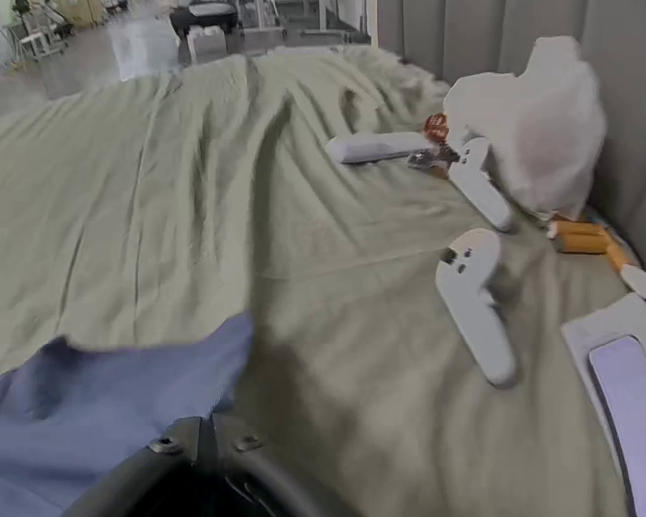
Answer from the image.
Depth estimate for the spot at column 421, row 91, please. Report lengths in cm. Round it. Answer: 63 cm.
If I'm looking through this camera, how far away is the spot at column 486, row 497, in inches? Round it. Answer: 8 in.
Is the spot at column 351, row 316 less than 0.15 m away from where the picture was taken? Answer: No.
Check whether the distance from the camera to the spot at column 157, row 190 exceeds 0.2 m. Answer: Yes.
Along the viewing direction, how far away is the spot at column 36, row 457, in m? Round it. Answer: 0.15 m.
